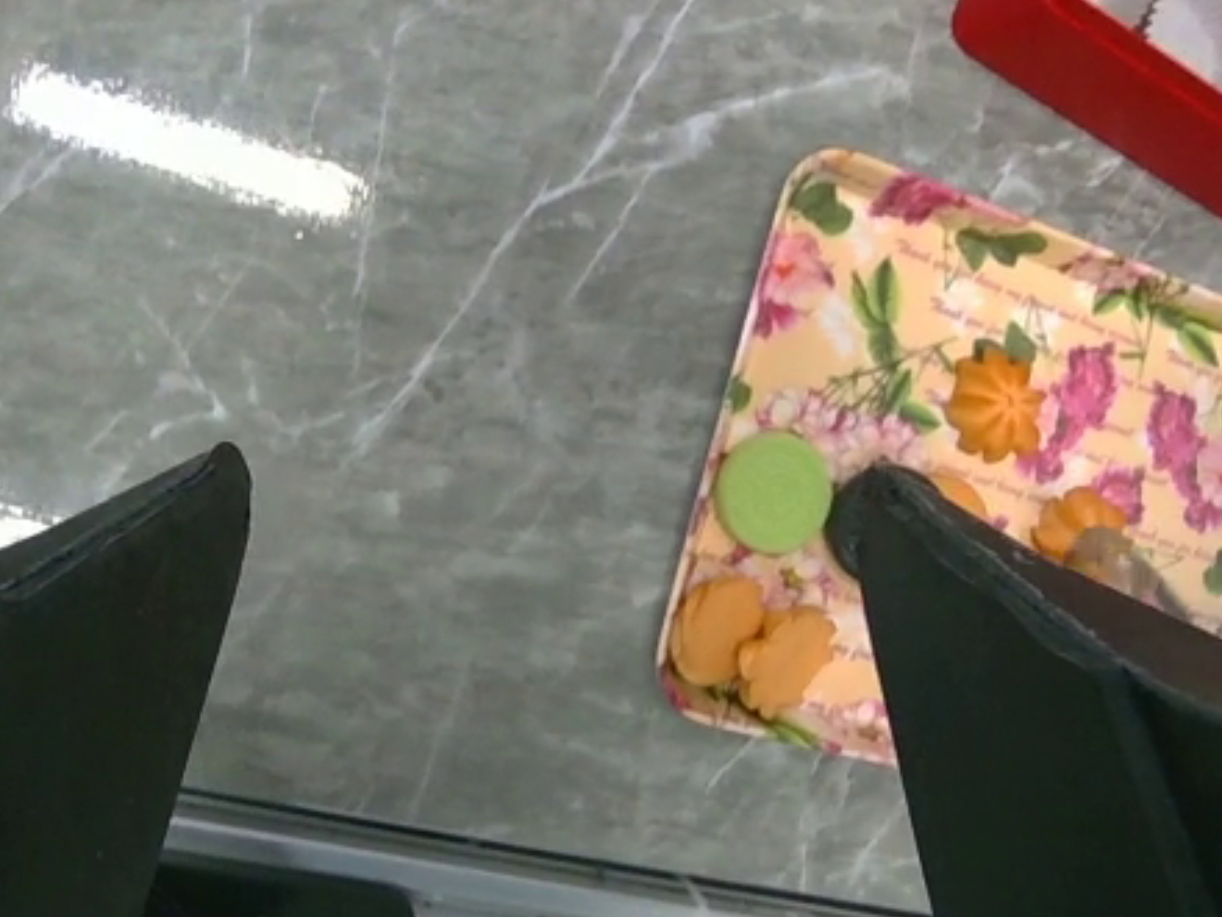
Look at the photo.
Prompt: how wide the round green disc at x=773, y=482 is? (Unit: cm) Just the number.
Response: 4.4

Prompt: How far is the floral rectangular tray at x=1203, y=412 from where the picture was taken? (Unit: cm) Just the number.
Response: 45.8

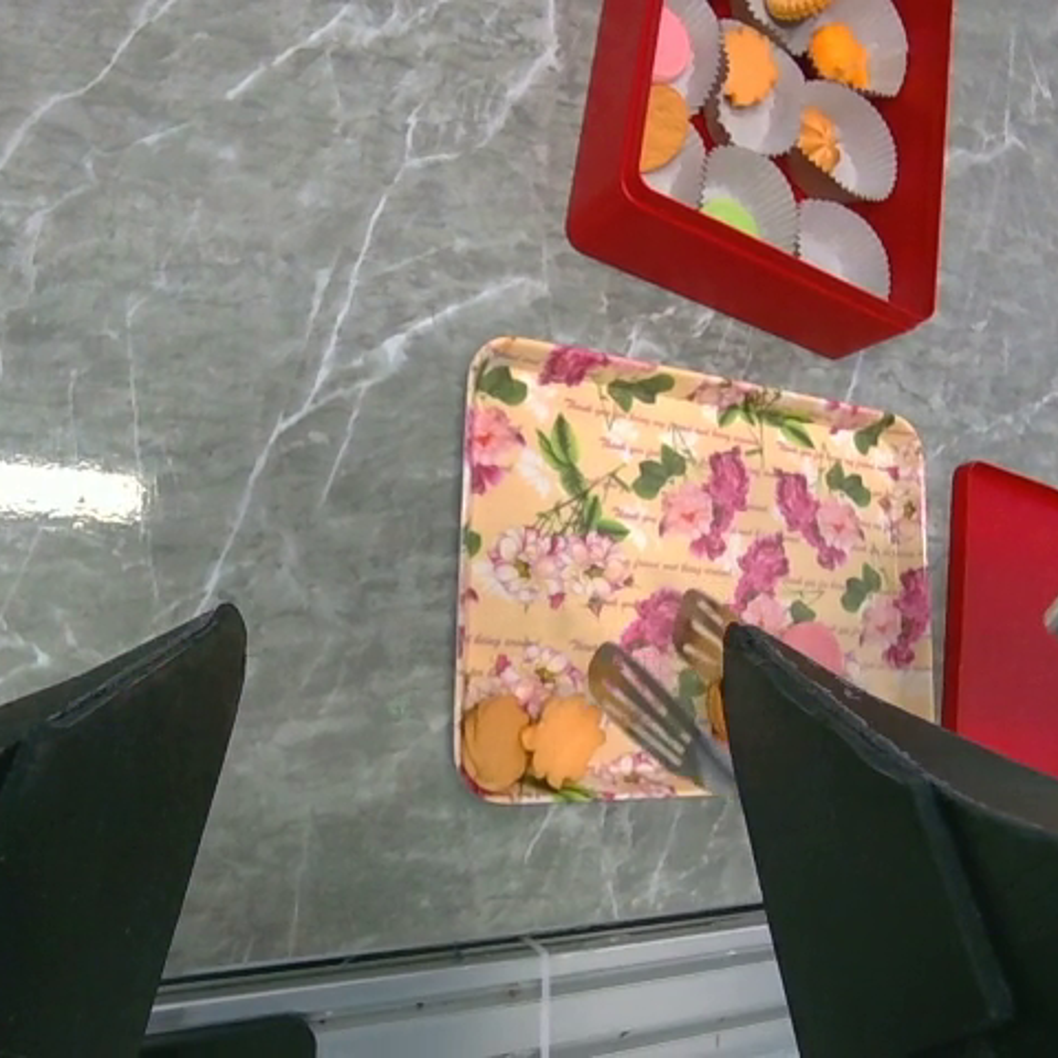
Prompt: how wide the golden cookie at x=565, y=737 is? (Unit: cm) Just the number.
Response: 4.1

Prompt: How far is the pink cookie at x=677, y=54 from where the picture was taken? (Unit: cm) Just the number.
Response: 47.3

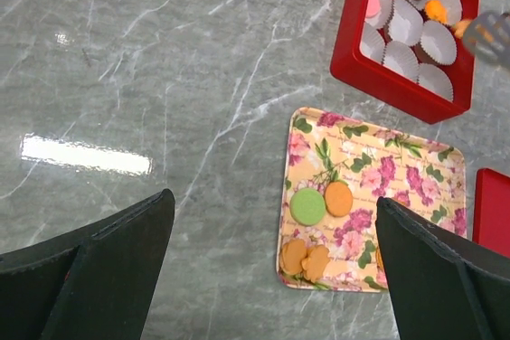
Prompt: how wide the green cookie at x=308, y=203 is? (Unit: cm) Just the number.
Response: 4.3

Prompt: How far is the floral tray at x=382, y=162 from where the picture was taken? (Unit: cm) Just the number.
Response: 48.6

